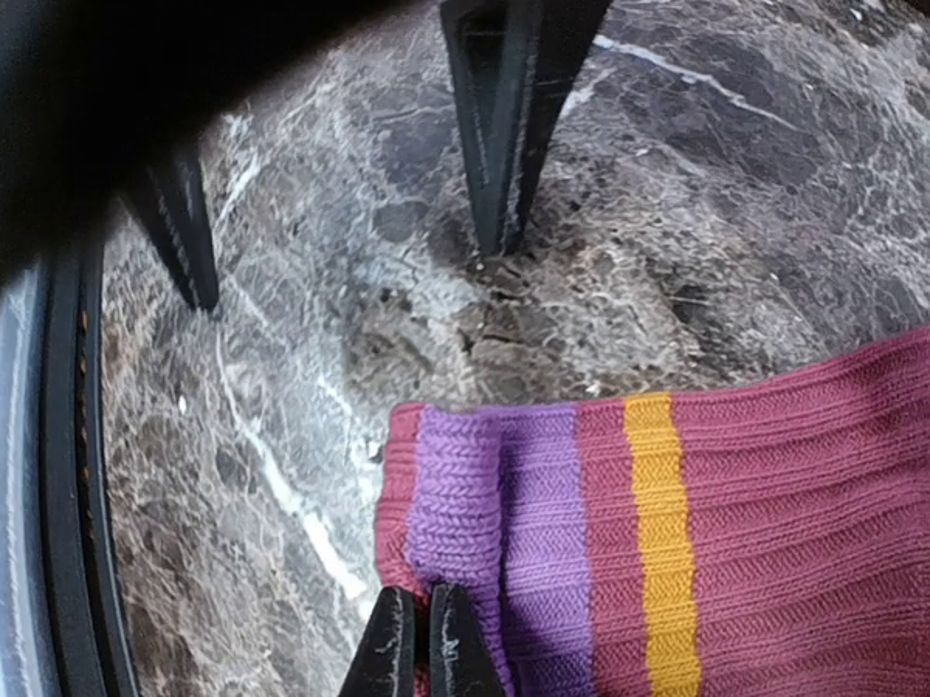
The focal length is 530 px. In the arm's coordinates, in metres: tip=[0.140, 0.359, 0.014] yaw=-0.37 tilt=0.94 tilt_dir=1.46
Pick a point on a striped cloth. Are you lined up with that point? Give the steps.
Striped cloth: at (710, 547)
Spot straight below the gripper: (421, 607)
Error right in the picture ≈ 0.056 m
Error up in the picture ≈ 0.008 m
Picture right, in the arm's axes = (cos(yaw), sin(yaw)) = (cos(-0.37), sin(-0.37)) = (0.932, -0.362)
Picture up, in the arm's axes = (-sin(yaw), cos(yaw)) = (0.362, 0.932)
Move = error right × picture right + error up × picture up = 0.056 × (0.932, -0.362) + 0.008 × (0.362, 0.932) = (0.055, -0.013) m
Target = tip + move = (0.140, 0.359) + (0.055, -0.013) = (0.195, 0.346) m
Distance to move = √(0.055² + (-0.013)²) = 0.057 m
Lined up (within 0.02 m)? 0.057 ≥ 0.02, so no
